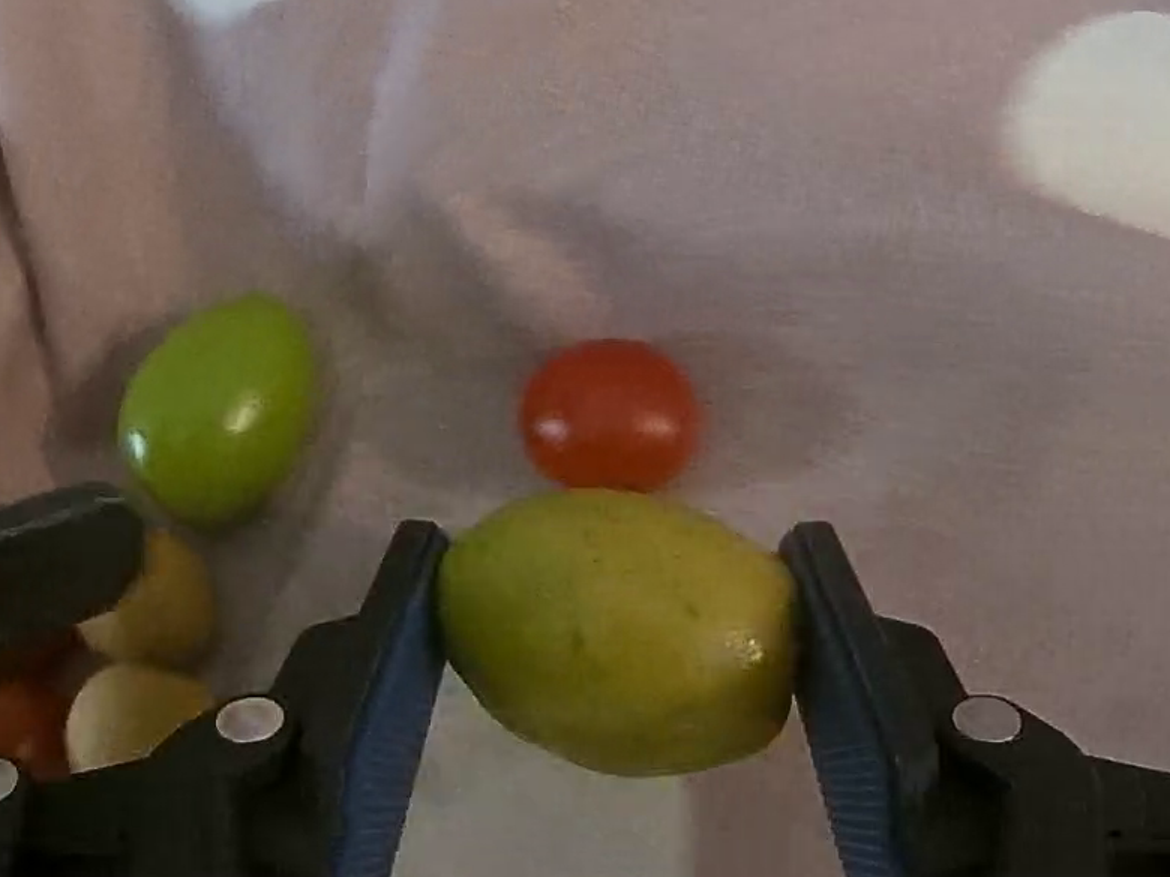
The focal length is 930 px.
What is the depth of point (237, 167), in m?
0.169
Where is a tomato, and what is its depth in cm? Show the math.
Pixel: (609, 414)
Edges: (521, 415), (699, 415)
Apparent size = 699 − 521 = 178 px
Actual size ≈ 2.9 cm
Depth = focal length × actual size ÷ apparent size = 930 × 2.9 ÷ 178 = 15.2 cm
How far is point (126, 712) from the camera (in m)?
0.121
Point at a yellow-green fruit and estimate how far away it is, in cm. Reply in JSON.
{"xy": [618, 630], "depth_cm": 9.6}
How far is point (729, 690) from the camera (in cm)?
9.5
